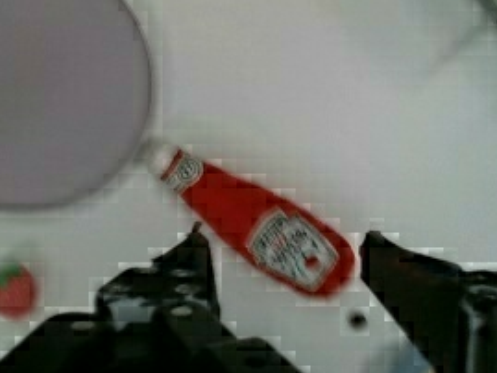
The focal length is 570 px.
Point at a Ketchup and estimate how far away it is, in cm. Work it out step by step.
Pixel: (254, 222)
Opposite edges: (240, 254), (274, 194)
Size in pixels = √((274 − 240)² + (254 − 194)²) = 69 px
Actual size ≈ 6.0 cm
Depth = focal length × actual size ÷ size in pixels = 570 × 6.0 ÷ 69 = 49.6 cm
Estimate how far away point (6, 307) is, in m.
0.530
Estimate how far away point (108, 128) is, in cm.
52.1
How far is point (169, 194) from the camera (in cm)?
53.8
